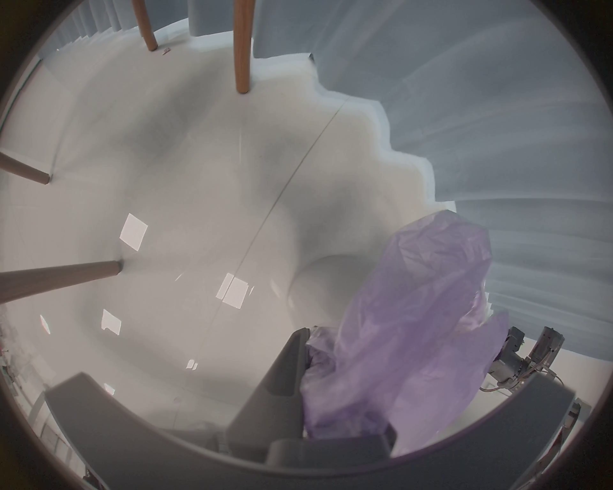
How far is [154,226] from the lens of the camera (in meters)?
0.216

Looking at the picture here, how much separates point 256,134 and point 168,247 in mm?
254

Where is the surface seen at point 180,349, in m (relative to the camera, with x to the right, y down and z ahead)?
(-0.251, 0.205, 0.244)

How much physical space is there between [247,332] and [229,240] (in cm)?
17.9

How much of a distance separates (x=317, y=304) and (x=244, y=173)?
0.921 feet

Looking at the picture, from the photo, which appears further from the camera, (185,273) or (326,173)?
(326,173)

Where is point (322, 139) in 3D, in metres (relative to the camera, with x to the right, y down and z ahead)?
(0.034, -0.221, 0.307)

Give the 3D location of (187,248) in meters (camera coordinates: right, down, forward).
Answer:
(-0.200, 0.004, 0.242)

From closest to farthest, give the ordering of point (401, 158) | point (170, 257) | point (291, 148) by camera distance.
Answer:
point (170, 257)
point (291, 148)
point (401, 158)

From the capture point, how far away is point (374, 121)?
1.132 ft

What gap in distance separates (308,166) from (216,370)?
0.462 meters

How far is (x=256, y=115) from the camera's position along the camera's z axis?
25.8 cm

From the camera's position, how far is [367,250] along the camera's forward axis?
367 millimetres

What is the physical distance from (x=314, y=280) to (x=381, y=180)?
0.930 feet

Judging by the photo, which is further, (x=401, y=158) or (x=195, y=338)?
(x=401, y=158)

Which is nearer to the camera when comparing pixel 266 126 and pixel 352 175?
pixel 266 126

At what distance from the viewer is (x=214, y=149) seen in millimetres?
240

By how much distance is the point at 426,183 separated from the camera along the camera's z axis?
1.294 feet

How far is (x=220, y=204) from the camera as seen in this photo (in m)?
0.257

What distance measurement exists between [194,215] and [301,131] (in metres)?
0.258

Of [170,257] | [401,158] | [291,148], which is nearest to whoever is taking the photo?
[170,257]

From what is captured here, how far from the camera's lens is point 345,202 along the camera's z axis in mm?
336

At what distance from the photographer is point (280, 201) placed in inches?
11.51
